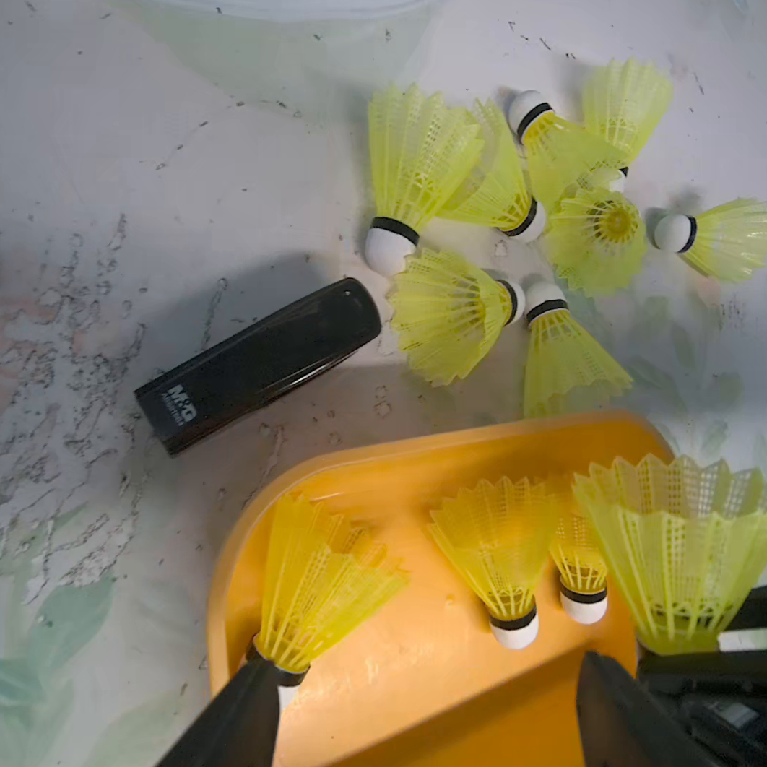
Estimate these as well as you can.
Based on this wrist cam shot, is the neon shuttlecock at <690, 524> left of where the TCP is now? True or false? False
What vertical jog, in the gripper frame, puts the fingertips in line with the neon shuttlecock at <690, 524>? 22 mm down
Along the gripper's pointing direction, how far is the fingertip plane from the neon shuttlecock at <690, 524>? 63 mm
